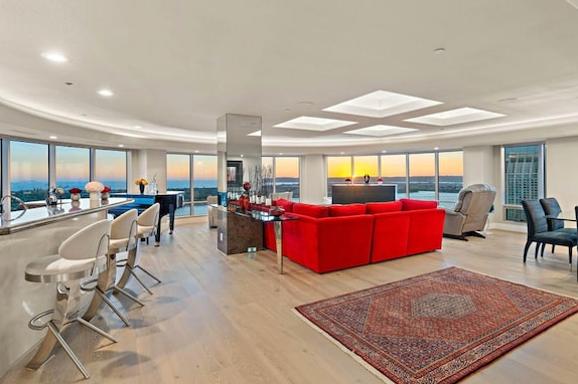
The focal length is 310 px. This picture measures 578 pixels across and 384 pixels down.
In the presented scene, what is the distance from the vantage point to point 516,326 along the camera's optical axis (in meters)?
2.81

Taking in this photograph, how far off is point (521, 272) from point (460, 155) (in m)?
5.73

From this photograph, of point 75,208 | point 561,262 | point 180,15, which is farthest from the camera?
point 561,262

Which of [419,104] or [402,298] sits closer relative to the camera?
[402,298]

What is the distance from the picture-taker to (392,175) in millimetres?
10979

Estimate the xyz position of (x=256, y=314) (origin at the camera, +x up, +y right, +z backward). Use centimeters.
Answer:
(-124, -33, -323)

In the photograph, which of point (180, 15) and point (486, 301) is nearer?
point (180, 15)

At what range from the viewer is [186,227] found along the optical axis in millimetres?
9041

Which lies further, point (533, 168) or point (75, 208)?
point (533, 168)

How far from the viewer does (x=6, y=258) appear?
238 centimetres

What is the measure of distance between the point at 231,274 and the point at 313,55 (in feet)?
10.2

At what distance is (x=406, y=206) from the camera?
19.2 ft

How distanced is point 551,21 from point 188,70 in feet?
11.1

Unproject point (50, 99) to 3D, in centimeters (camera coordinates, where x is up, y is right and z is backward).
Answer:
(139, -353, -478)

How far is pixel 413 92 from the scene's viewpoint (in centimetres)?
431

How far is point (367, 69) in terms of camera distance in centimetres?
345

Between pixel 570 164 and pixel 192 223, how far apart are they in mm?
9784

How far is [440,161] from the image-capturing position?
977 cm

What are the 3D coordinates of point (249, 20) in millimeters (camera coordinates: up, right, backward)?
(1318, -303, -2399)

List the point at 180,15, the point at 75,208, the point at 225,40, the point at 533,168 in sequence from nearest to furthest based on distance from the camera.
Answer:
the point at 180,15, the point at 225,40, the point at 75,208, the point at 533,168

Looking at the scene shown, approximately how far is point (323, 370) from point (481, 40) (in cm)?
303

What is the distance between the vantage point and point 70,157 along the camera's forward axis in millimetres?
7962

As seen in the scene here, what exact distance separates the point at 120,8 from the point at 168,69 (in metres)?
1.28
